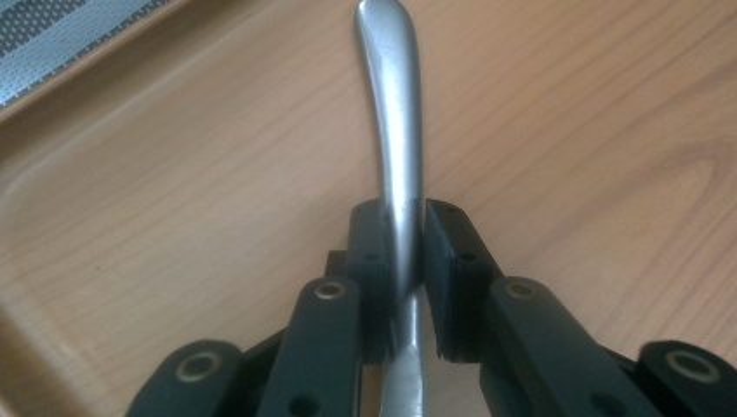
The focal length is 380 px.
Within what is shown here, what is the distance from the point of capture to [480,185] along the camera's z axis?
12.2cm

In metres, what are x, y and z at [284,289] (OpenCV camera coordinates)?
(-0.025, 0.024, 0.110)

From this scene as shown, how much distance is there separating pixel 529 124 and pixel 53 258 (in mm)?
148

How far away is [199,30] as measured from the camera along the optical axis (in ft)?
0.363

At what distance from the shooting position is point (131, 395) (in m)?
0.102

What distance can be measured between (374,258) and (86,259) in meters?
0.084

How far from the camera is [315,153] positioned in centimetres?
11.5

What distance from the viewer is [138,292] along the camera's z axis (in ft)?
0.344

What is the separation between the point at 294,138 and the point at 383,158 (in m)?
0.029

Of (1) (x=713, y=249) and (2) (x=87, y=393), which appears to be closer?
(2) (x=87, y=393)

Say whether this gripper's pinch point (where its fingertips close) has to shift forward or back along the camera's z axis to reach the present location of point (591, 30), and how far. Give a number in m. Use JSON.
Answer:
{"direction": "forward", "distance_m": 0.019}

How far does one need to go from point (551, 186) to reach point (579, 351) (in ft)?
0.265

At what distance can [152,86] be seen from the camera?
0.358 feet

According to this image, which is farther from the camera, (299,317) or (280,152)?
(280,152)

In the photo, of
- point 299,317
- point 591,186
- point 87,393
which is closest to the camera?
point 299,317

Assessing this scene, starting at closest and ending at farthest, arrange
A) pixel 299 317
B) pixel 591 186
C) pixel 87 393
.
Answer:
pixel 299 317 → pixel 87 393 → pixel 591 186

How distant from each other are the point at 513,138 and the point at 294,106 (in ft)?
0.235

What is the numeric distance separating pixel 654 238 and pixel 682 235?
0.011m

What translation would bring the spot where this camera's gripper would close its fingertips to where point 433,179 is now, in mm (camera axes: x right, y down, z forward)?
(11, -17, 6)

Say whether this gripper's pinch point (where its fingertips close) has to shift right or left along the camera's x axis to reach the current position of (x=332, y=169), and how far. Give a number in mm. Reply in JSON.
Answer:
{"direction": "left", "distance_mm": 21}

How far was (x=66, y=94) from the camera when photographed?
10.0 cm

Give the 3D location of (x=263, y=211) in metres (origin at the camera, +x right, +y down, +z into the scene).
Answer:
(-0.031, 0.001, 0.112)

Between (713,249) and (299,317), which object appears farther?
(713,249)

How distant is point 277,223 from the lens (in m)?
0.112

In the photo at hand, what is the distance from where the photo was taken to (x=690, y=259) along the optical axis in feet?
0.424

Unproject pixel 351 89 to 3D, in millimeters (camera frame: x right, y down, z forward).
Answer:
(-5, -37, 118)

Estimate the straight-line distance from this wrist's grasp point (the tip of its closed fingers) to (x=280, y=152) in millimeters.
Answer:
44
